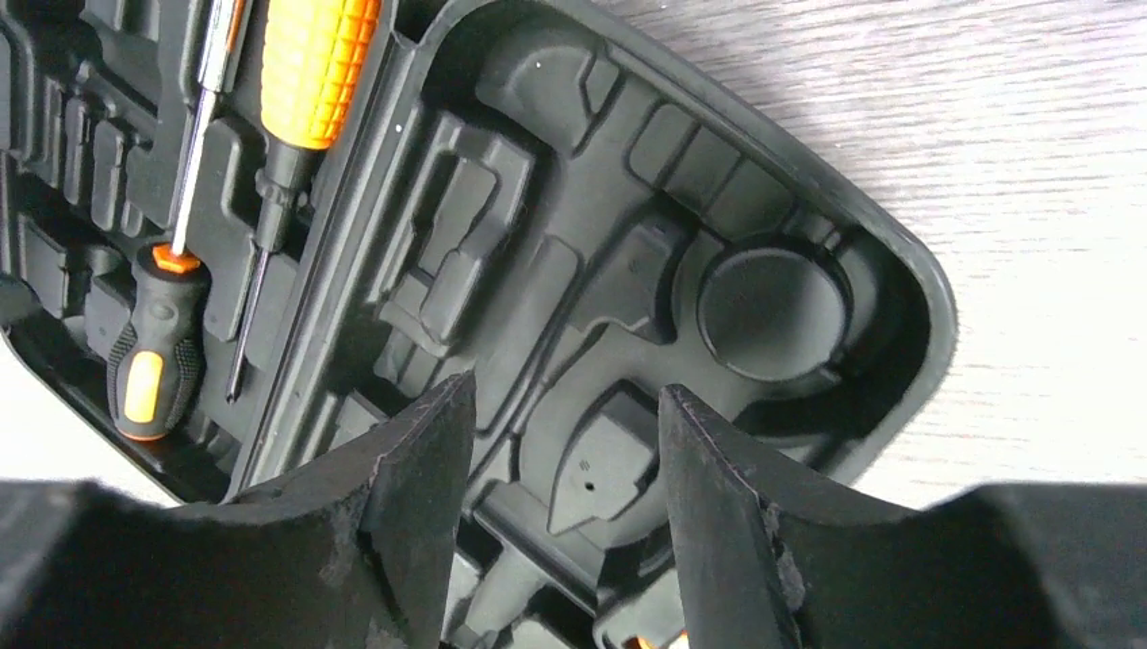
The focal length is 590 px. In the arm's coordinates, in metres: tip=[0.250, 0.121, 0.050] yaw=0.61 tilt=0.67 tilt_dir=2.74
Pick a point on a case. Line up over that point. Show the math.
Case: pixel (571, 233)
Where the gripper would land: (607, 351)
Offset right in the picture ≈ -0.011 m
Offset up in the picture ≈ 0.035 m
Picture right, in the arm's axes = (cos(yaw), sin(yaw)) = (cos(0.61), sin(0.61)) = (0.820, 0.573)
Picture up, in the arm's axes = (-sin(yaw), cos(yaw)) = (-0.573, 0.820)
Move = offset right × picture right + offset up × picture up = -0.011 × (0.820, 0.573) + 0.035 × (-0.573, 0.820) = (-0.029, 0.022) m
Goal = tip + move = (0.250, 0.121) + (-0.029, 0.022) = (0.221, 0.143) m
Length of the move = √((-0.029)² + 0.022²) = 0.036 m
Lined up before moving (within 0.02 m)? 0.036 ≥ 0.02, so no
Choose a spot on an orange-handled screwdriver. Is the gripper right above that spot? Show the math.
Orange-handled screwdriver: pixel (321, 30)
Where the gripper would land: (607, 351)
Offset right in the picture ≈ -0.072 m
Offset up in the picture ≈ 0.088 m
Picture right, in the arm's axes = (cos(yaw), sin(yaw)) = (cos(0.61), sin(0.61)) = (0.820, 0.573)
Picture up, in the arm's axes = (-sin(yaw), cos(yaw)) = (-0.573, 0.820)
Move = offset right × picture right + offset up × picture up = -0.072 × (0.820, 0.573) + 0.088 × (-0.573, 0.820) = (-0.109, 0.031) m
Goal = tip + move = (0.250, 0.121) + (-0.109, 0.031) = (0.141, 0.152) m
Length of the move = √((-0.109)² + 0.031²) = 0.113 m
Lined up (within 0.02 m)? 0.113 ≥ 0.02, so no
